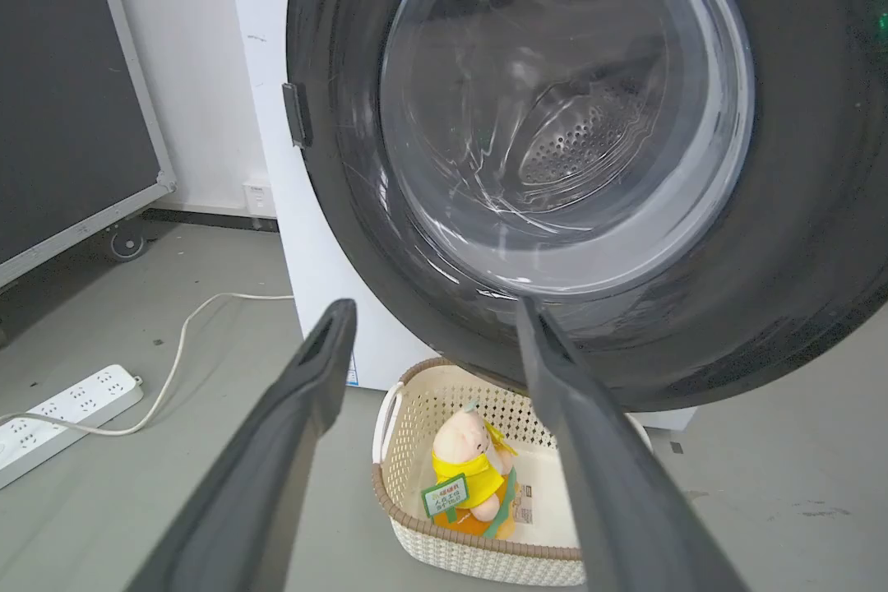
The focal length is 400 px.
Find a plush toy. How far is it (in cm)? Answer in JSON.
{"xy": [464, 460], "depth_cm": 45.2}
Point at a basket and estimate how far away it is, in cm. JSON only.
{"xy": [450, 559], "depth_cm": 42.5}
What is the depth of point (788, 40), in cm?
29.5
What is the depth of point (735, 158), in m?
0.35
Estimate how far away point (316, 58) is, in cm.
37.6
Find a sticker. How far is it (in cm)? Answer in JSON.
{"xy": [521, 503], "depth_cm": 54.7}
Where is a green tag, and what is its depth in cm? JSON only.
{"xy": [445, 495], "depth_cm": 42.9}
